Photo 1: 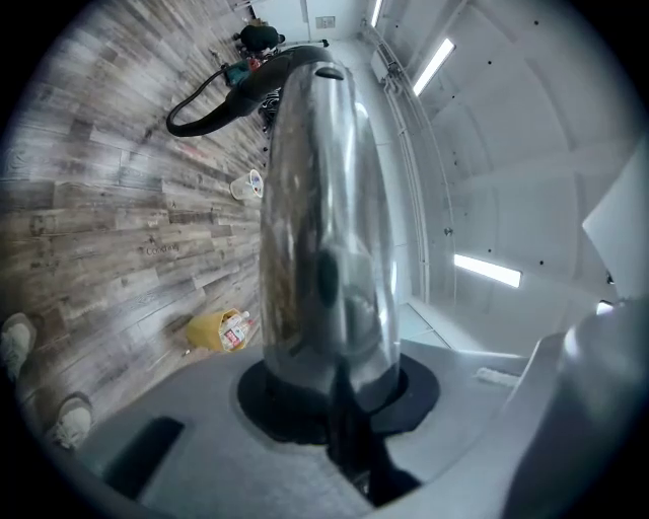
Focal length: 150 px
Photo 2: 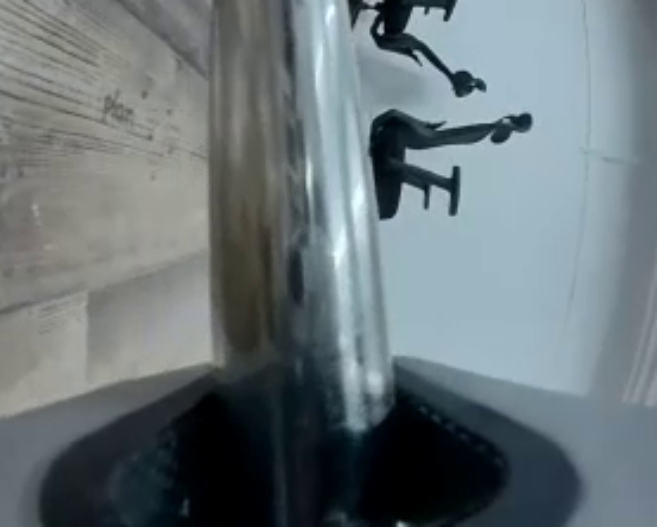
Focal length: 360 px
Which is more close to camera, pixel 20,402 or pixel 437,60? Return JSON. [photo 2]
{"result": "pixel 20,402"}
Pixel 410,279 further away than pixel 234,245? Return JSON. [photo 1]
{"result": true}
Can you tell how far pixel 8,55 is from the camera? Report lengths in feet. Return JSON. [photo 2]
{"result_ft": 0.3}
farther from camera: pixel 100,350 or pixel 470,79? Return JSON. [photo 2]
{"result": "pixel 470,79"}
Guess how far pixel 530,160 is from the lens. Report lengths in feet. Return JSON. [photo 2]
{"result_ft": 7.8}
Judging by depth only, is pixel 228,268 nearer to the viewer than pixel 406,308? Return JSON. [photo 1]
{"result": true}
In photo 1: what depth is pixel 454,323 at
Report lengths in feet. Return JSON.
{"result_ft": 7.1}
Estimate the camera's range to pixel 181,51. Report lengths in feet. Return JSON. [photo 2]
{"result_ft": 0.8}
